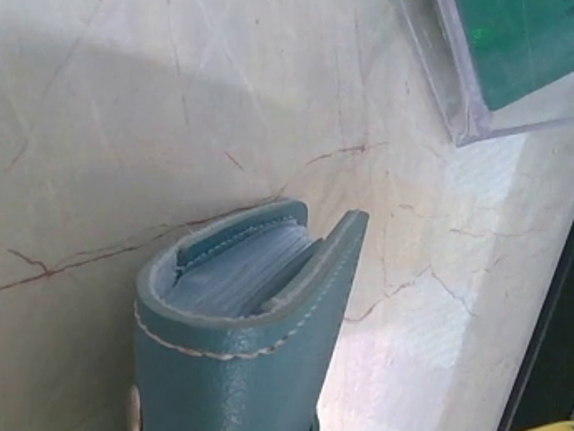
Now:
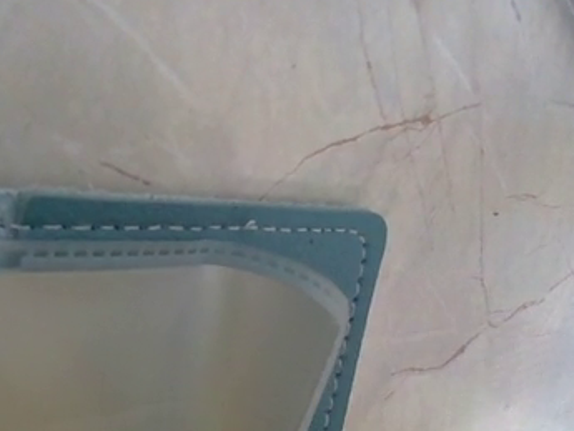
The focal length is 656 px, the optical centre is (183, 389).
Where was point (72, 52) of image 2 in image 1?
[222, 89]
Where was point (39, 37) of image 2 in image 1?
[212, 80]
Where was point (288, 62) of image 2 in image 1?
[305, 106]
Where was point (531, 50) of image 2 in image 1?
[413, 112]
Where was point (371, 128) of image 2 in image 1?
[338, 150]
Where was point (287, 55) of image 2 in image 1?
[305, 102]
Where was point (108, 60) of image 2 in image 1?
[235, 95]
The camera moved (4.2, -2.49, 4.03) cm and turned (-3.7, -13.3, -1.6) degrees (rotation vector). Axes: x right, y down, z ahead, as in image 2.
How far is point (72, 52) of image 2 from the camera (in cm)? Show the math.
Match in image 1: (222, 89)
Lens distortion: small
Without the rotation = (222, 89) rotated by (3.7, 13.3, 1.6) degrees = (394, 25)
Disparity in x = 394 - 72 = 322 px
Pixels from centre = 394 - 183 = 211 px
Depth = (focal length * move right - pixels from centre * move ahead) / disparity = (656 * 4.2 - 211 * 4.03) / 322 = (2755.2 - 850.33) / 322 = 1904.87 / 322 = 5.9 cm
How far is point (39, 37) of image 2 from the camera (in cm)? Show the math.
Match in image 1: (212, 80)
Lens distortion: small
Without the rotation = (212, 80) rotated by (3.7, 13.3, 1.6) degrees = (383, 16)
Disparity in x = 383 - 39 = 344 px
Pixels from centre = 383 - 183 = 200 px
Depth = (focal length * move right - pixels from centre * move ahead) / disparity = (656 * 4.2 - 200 * 4.03) / 344 = (2755.2 - 806) / 344 = 1949.2 / 344 = 5.7 cm
